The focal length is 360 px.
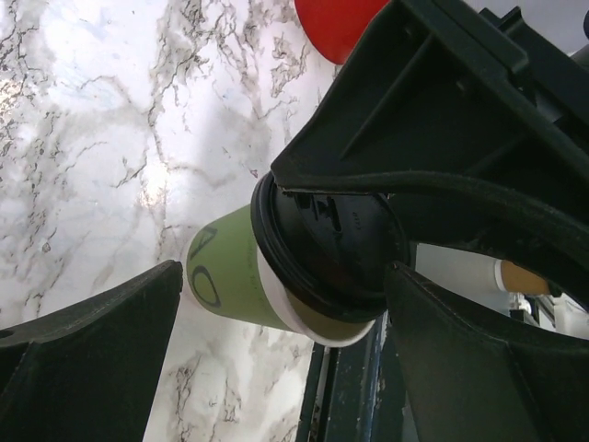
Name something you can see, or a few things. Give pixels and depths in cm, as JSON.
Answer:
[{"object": "cup", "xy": [231, 276], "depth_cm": 17.8}]

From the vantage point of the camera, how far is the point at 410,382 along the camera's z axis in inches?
4.58

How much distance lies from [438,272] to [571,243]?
0.460 metres

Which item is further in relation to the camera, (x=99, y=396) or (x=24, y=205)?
(x=24, y=205)

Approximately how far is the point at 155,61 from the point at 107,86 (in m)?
0.042

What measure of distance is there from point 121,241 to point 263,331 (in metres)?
0.125

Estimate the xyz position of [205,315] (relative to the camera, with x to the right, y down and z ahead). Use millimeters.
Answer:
(-62, 61, 244)

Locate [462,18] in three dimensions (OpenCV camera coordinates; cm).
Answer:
(4.4, -5.5, 9.6)

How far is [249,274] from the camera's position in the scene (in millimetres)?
164

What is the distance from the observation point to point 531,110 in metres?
0.080

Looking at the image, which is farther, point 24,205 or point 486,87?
point 24,205

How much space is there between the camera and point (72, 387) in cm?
7.7

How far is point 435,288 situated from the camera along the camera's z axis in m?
0.110

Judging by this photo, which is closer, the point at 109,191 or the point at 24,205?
the point at 24,205

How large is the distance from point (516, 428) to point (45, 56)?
0.853 ft

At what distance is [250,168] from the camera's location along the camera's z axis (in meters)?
0.294

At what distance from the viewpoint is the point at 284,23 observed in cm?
35.5

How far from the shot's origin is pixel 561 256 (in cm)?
15.9
